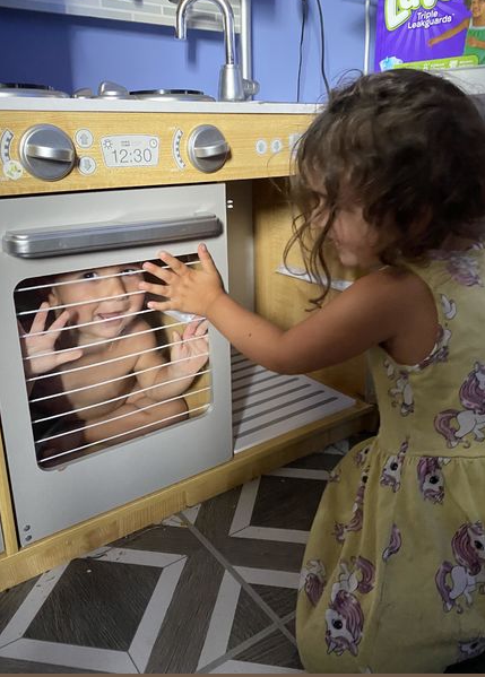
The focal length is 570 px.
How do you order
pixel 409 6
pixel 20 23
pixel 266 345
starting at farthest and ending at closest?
pixel 409 6
pixel 20 23
pixel 266 345

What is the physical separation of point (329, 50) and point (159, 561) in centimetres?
135

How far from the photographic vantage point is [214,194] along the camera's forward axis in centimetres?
84

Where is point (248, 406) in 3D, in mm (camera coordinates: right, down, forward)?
(12, 143, 1208)

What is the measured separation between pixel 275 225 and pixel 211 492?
69 centimetres

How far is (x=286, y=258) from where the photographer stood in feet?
4.48

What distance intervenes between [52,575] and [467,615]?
57cm

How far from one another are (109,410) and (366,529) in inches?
16.4

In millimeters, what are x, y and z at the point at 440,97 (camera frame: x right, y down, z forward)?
(209, -255, 597)

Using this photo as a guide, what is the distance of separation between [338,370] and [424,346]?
637 millimetres

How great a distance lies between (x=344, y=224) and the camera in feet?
2.14

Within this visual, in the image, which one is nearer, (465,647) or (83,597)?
(465,647)

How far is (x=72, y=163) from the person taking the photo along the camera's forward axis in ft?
2.24

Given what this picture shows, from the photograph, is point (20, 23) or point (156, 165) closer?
point (156, 165)

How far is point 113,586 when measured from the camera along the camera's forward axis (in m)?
0.83

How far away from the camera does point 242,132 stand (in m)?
0.83

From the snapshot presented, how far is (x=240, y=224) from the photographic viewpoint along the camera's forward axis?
58.6 inches

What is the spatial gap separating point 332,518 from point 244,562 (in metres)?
0.16

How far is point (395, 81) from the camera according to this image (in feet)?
2.05

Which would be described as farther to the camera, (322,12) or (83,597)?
(322,12)

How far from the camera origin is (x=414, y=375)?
679mm

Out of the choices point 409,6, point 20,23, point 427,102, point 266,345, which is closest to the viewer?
point 427,102

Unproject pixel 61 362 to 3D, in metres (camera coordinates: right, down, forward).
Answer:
(-0.25, 0.03, 0.79)
